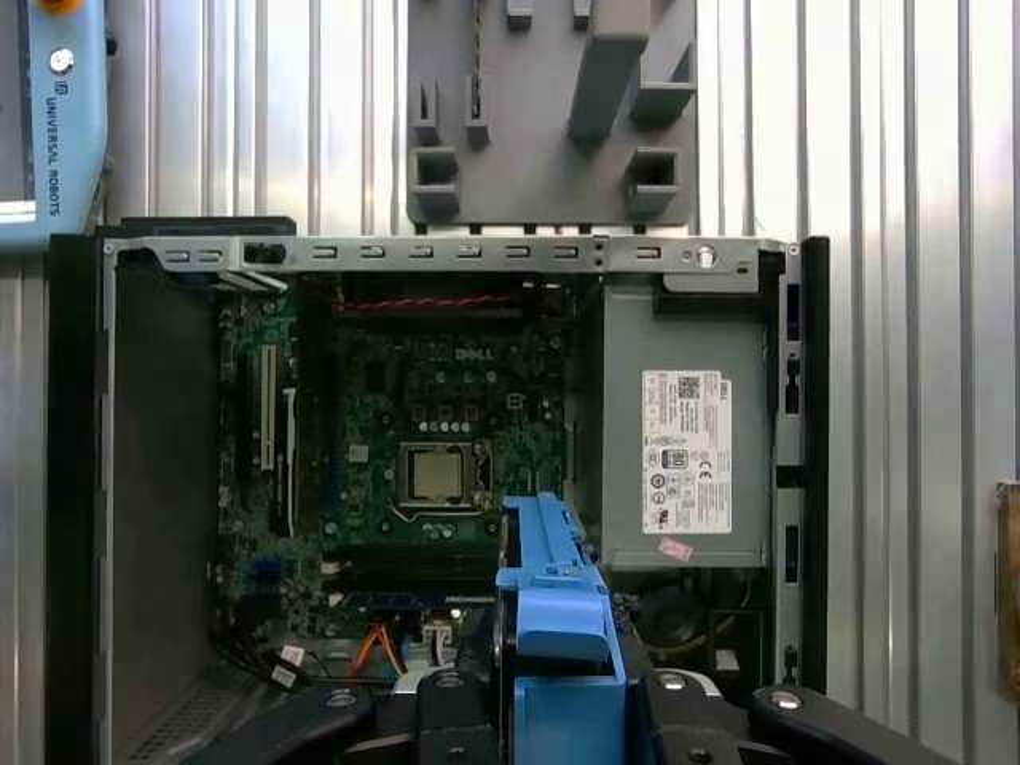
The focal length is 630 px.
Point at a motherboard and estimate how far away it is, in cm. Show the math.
Position in the image: (380, 429)
Endpoints: (220, 462), (564, 467)
Apparent span = √((564 − 220)² + (467 − 462)²) = 344 px
Physical span ≈ 24.3 cm
Distance from the camera = focal length × physical span ÷ apparent span = 630 × 24.3 ÷ 344 = 44.5 cm
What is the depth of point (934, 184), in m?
0.455
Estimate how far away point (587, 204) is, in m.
0.452
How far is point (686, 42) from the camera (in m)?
0.452
